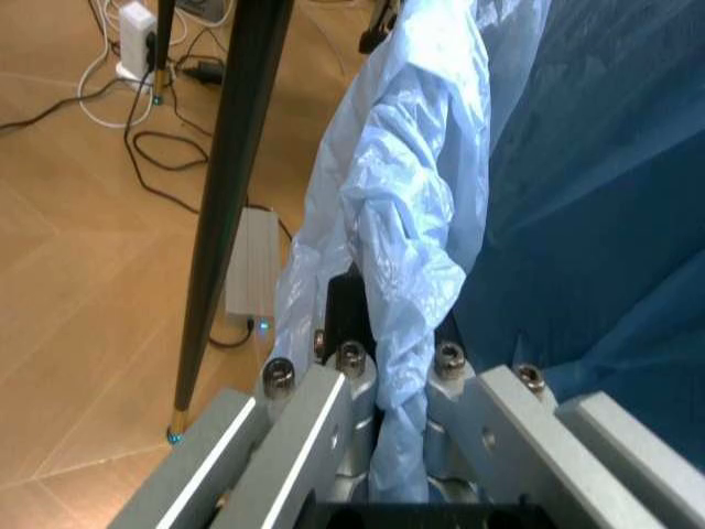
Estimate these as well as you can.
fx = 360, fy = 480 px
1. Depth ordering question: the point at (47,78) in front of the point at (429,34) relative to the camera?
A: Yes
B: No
B
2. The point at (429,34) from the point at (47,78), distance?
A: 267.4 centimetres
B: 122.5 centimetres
B
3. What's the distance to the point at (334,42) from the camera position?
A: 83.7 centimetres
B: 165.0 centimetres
B
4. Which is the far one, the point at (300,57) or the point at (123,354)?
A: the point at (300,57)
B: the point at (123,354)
A
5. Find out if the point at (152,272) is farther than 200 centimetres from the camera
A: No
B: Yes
A
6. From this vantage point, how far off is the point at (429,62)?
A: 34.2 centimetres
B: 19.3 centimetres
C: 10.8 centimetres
C
